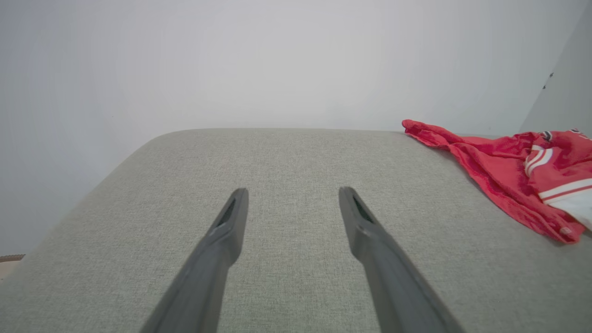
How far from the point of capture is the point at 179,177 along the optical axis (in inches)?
13.50

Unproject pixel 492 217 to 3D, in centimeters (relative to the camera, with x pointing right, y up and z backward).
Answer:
(23.9, -6.9, -26.7)

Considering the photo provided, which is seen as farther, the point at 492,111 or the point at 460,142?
the point at 492,111

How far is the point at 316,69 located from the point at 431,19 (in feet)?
0.95

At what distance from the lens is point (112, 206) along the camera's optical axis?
0.982 feet

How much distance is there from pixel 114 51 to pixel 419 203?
716 mm

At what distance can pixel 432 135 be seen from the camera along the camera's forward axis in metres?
0.43

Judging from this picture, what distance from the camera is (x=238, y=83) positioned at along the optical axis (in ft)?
1.99

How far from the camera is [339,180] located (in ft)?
1.06

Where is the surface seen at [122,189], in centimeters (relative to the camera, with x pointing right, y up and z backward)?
(-24.9, -4.4, -33.0)

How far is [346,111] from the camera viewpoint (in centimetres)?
65.2

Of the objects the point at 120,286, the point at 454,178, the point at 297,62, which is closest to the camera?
the point at 120,286

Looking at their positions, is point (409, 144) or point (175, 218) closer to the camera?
point (175, 218)

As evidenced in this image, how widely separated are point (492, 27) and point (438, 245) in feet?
2.00

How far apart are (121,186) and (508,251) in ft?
1.64

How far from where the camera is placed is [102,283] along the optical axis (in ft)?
0.69

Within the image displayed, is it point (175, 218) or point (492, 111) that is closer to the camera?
point (175, 218)

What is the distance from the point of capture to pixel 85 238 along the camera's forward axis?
0.834ft

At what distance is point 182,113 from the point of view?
0.64 meters

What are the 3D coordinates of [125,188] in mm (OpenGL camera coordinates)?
(-246, -43, -331)

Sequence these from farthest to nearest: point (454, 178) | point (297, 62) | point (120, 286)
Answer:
point (297, 62), point (454, 178), point (120, 286)

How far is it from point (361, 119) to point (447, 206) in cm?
42.2

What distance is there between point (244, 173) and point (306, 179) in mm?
92
